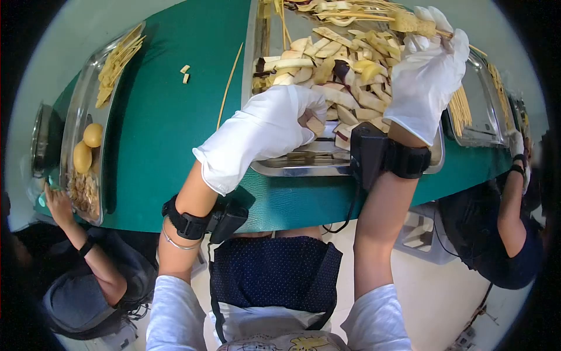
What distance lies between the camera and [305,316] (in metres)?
0.340

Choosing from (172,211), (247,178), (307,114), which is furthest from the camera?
(247,178)

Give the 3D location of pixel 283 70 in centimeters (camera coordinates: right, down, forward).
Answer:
(0.6, -16.1, 24.3)

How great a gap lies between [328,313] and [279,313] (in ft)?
0.473

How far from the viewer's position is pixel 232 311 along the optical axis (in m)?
0.340

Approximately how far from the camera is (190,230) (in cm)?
17.9

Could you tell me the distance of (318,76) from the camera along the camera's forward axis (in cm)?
23.4

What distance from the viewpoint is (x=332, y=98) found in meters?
0.234

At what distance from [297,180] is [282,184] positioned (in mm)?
23

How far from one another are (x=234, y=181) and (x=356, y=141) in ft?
0.411

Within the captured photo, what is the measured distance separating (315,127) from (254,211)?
0.148 metres

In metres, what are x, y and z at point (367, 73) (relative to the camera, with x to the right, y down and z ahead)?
(0.139, -0.161, 0.225)

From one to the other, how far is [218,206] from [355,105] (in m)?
0.246

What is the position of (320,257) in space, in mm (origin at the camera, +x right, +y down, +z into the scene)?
(102, 205, 410)

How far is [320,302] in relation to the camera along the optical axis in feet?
1.207

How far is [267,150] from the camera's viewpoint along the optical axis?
0.161m

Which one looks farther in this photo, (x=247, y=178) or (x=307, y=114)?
(x=247, y=178)

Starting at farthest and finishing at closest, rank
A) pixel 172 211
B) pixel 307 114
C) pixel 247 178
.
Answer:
pixel 247 178
pixel 307 114
pixel 172 211

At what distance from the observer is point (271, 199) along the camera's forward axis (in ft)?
0.867

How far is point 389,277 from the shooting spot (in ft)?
0.667

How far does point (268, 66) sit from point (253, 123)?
153mm
